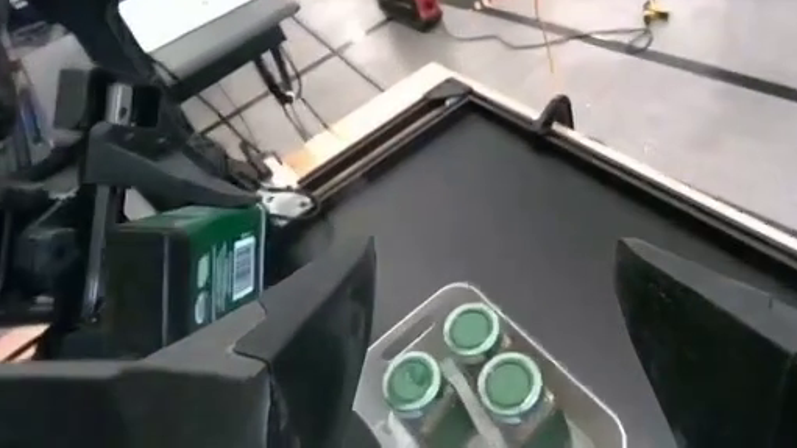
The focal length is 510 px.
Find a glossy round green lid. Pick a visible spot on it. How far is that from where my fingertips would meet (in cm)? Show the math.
Where the fingertips would meet: at (496, 255), depth ≈ 10.9 cm
Glossy round green lid: at (414, 376), depth ≈ 36.7 cm
Ahead = object depth - fingertip depth = 36.7 - 10.9 = 25.8 cm
Right of the fingertips ≈ -3.5 cm
Down from the fingertips ≈ 13.2 cm
Straight-line distance = √(ahead² + right² + down²) = √(25.8² + (-3.5)² + 13.2²) = 29.2 cm
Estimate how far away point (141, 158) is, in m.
0.24
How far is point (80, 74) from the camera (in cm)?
24.2
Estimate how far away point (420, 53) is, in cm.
290.3
